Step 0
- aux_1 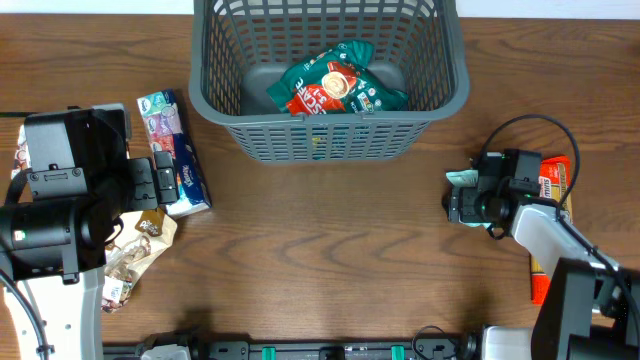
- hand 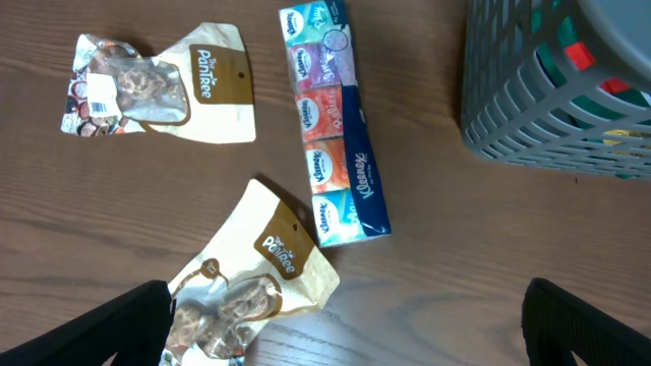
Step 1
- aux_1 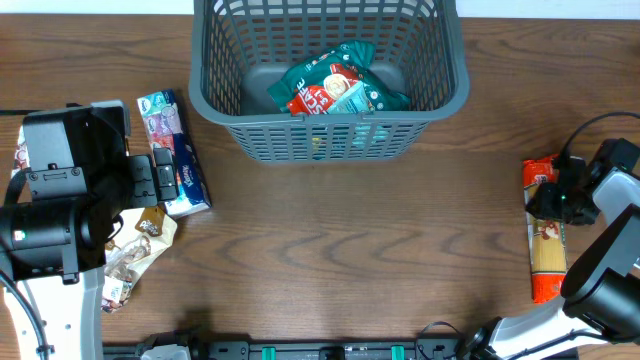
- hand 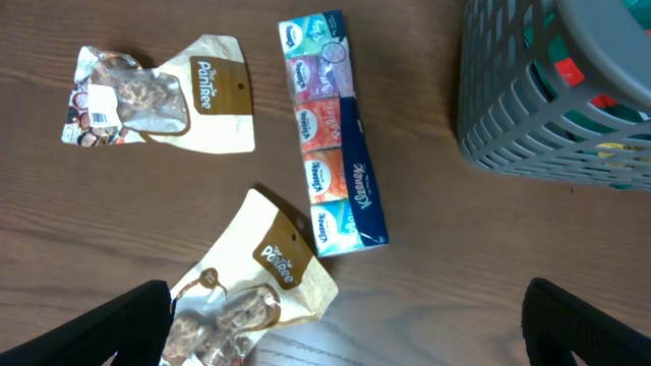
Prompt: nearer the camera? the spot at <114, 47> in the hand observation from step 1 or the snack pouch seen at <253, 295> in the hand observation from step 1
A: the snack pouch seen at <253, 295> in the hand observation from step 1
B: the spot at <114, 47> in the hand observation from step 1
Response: A

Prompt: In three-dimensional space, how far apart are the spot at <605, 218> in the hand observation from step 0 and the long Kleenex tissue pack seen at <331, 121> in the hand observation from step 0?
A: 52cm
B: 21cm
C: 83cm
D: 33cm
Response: D

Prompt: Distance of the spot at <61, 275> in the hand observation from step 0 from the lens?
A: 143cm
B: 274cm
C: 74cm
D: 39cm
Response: D

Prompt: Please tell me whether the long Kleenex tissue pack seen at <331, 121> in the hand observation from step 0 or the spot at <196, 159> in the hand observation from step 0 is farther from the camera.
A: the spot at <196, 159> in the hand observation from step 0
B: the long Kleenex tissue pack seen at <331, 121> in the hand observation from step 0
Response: A

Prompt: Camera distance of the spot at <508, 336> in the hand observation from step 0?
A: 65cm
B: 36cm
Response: B

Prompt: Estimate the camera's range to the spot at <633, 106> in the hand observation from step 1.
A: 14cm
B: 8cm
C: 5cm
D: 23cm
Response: A

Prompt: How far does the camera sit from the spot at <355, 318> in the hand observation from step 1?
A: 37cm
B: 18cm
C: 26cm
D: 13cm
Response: A

